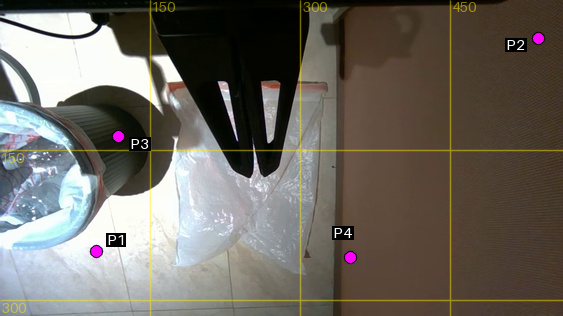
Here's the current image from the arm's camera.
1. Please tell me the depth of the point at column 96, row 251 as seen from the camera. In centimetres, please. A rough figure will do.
86
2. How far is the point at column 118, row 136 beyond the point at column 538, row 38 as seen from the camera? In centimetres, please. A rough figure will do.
43
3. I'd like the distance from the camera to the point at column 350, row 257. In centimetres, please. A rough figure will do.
70
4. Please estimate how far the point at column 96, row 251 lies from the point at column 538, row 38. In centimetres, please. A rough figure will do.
105
